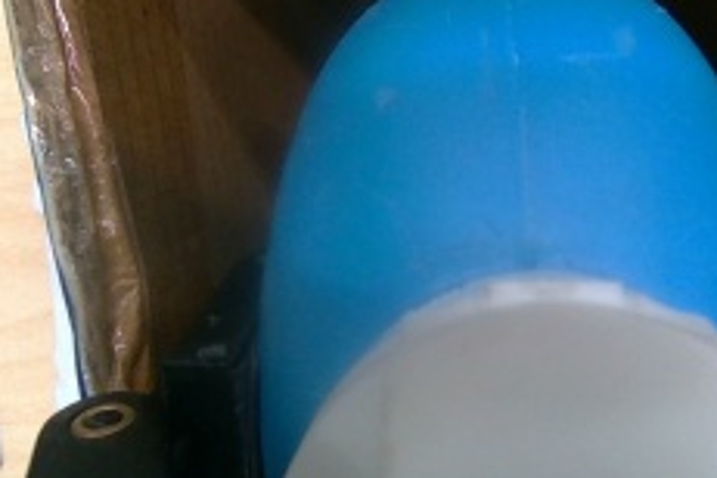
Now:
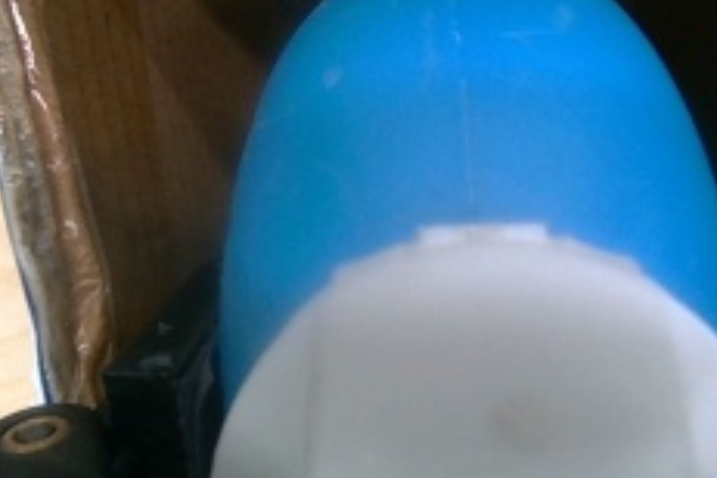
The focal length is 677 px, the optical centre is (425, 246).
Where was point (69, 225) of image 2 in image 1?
[108, 224]
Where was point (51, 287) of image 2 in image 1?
[89, 287]
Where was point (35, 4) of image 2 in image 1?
[77, 1]
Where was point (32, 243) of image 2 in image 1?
[71, 243]
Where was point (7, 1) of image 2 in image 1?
out of view
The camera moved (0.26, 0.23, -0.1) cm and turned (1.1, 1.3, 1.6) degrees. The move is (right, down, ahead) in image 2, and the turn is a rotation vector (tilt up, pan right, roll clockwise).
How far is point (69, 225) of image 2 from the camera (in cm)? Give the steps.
Same point in image 1: (108, 224)
Lens distortion: small
With the camera's turn undone = (108, 224) rotated by (-1.1, -1.3, -1.6) degrees = (89, 246)
Disparity in y = 246 − 225 = 21 px
Pixels from centre = 246 − 246 = 0 px
Depth = (focal length × move down − pixels from centre × move ahead) ÷ disparity = (677 × 0.23 − 0 × (-0.1)) ÷ 21 = (155.71 − 0) ÷ 21 = 155.71 ÷ 21 = 7.4 cm
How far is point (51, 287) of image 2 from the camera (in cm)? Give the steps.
Same point in image 1: (89, 287)
Lens distortion: small
With the camera's turn undone = (89, 287) rotated by (-1.1, -1.3, -1.6) degrees = (71, 310)
Disparity in y = 310 − 287 = 23 px
Pixels from centre = 310 − 246 = 64 px
Depth = (focal length × move down − pixels from centre × move ahead) ÷ disparity = (677 × 0.23 − 64 × (-0.1)) ÷ 23 = (155.71 − (-6.4)) ÷ 23 = 162.11 ÷ 23 = 7.0 cm
